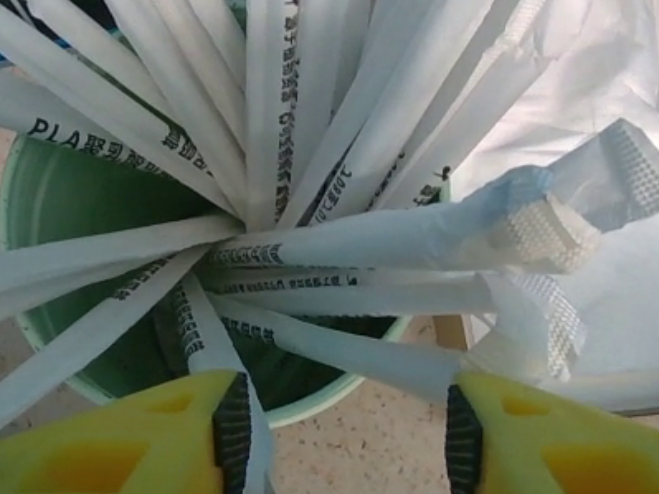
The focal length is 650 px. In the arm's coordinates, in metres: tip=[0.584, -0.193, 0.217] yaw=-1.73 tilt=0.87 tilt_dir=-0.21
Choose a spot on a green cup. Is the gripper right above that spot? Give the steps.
Green cup: at (81, 202)
Spot straight below the gripper: (334, 413)
Gap right in the picture ≈ -0.070 m
Gap up in the picture ≈ 0.057 m
Picture right, in the arm's axes = (cos(yaw), sin(yaw)) = (cos(-1.73), sin(-1.73)) = (-0.159, -0.987)
Picture up, in the arm's axes = (-sin(yaw), cos(yaw)) = (0.987, -0.159)
Move = gap right × picture right + gap up × picture up = -0.070 × (-0.159, -0.987) + 0.057 × (0.987, -0.159) = (0.067, 0.060) m
New position = tip + move = (0.584, -0.193) + (0.067, 0.060) = (0.651, -0.133) m
Length of the move = √(0.067² + 0.060²) = 0.090 m
Lined up (within 0.02 m)? 0.090 ≥ 0.02, so no
